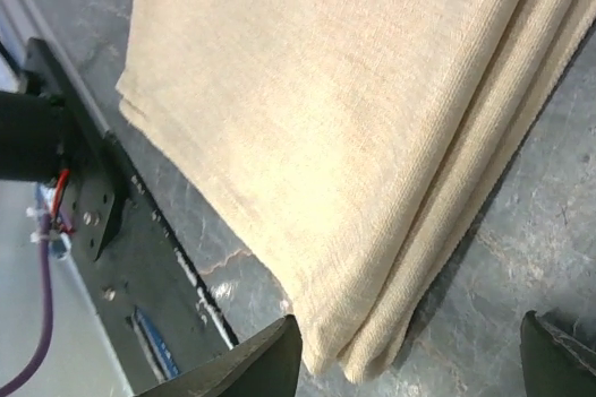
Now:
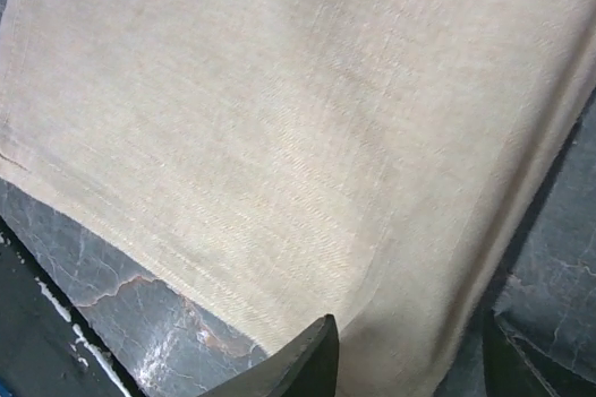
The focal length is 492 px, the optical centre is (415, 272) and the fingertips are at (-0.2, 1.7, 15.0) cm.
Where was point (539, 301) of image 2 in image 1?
[560, 294]
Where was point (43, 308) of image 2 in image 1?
[179, 273]
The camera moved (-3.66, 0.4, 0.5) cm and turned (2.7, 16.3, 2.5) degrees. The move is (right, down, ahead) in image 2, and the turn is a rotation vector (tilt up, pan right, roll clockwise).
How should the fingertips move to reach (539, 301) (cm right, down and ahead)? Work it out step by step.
In image 1: (560, 294)
Lens distortion: small
Corrected for the turn = (560, 294) rotated by (-2.7, -16.3, -2.5) degrees = (418, 313)
Disparity in x = 418 − 539 = -121 px
Pixels from centre = 418 − 415 = 3 px
Depth = (focal length × move right − pixels from centre × move ahead) ÷ disparity = (492 × (-3.66) − 3 × 0.5) ÷ (-121) = (-1800.72 − 1.5) ÷ (-121) = -1802.22 ÷ (-121) = 14.9 cm
Right of the camera = (x − centre x) × depth ÷ focal length = (539 − 415) × 14.9 ÷ 492 = 3.8 cm
Down from the camera = (y − centre y) × depth ÷ focal length = (301 − 272) × 14.9 ÷ 492 = 0.9 cm
Offset = (right, down, depth) − fingertips = (3.8, 0.9, 14.9) − (-0.2, 1.7, 15.0) = (4.0, -0.8, -0.1) cm
If I closed now, would that point be between the fingertips? maybe
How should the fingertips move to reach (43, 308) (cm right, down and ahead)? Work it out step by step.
In image 1: (179, 273)
Lens distortion: small
Corrected for the turn = (179, 273) rotated by (-2.7, -16.3, -2.5) degrees = (-27, 315)
Disparity in x = -27 − 43 = -70 px
Pixels from centre = -27 − 415 = -442 px
Depth = (focal length × move right − pixels from centre × move ahead) ÷ disparity = (492 × (-3.66) − (-442) × 0.5) ÷ (-70) = (-1800.72 − (-221)) ÷ (-70) = -1579.72 ÷ (-70) = 22.6 cm
Right of the camera ≈ -17.3 cm
Down from the camera ≈ 1.7 cm
Offset = (right, down, depth) − fingertips = (-17.3, 1.7, 22.6) − (-0.2, 1.7, 15.0) = (-17.1, 0.0, 7.6) cm
If I closed now, would that point be between the fingertips? no
